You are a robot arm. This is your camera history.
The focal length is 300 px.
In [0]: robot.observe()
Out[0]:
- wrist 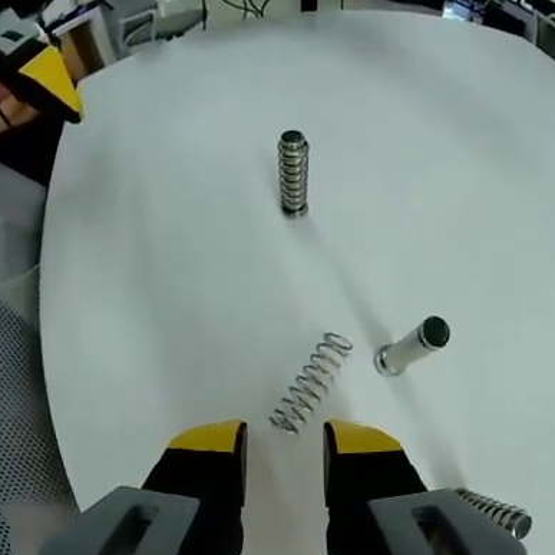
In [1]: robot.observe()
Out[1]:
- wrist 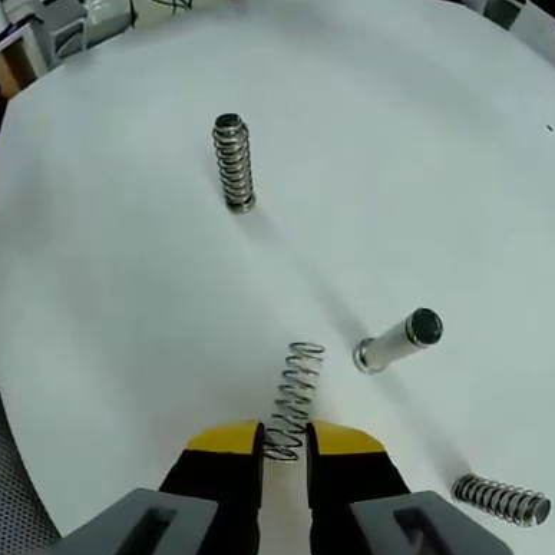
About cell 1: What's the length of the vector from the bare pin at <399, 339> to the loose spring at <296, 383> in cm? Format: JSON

{"answer_cm": 5.6}

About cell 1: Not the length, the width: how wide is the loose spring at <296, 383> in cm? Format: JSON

{"answer_cm": 1.6}

